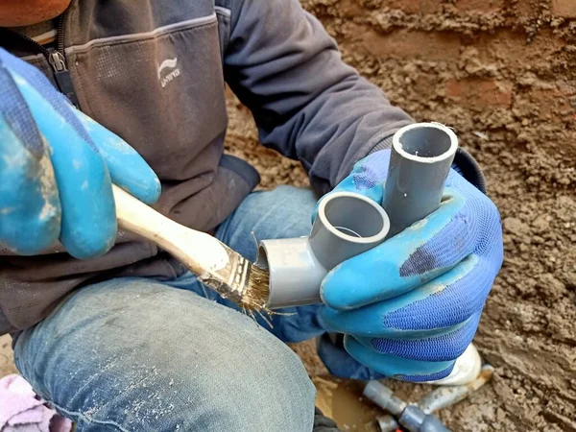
- In this picture, how far from the camera is the worker's left glove at (414, 282)? Tell me briefly.
- Approximately 44.4 cm.
- Between the paintbrush at (197, 252) and the worker's left glove at (414, 282), what's the distance? Tell me briefly.
- About 11.4 cm apart.
- In this picture, how far from the camera is the paintbrush at (197, 252)? Tell me briefly.
- Estimated at 45.0 cm.
- The metal ferrule on brush at (229, 277) is less than 20 cm from camera, true? Answer yes or no.
- No
- quick q: the jacket zipper at (61, 63) under 20 cm from the cam? Answer yes or no.
- No
- Depth of the spot at pixel (64, 182) from the viewer? Tell me briefly.
- Roughly 39.9 cm from the viewpoint.
